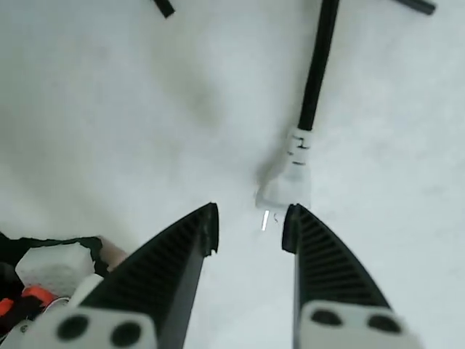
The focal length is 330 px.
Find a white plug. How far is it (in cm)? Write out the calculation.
Position in the image: (285, 187)
Edges: (270, 171), (308, 193)
Apparent size = sqrt((308 - 270)^2 + (193 - 171)^2) = 44 px
Physical size ≈ 2.0 cm
Depth = focal length * physical size / apparent size = 330 * 2.0 / 44 = 15.0 cm
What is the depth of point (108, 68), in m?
0.127
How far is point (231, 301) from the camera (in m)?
0.215
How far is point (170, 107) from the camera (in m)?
0.133
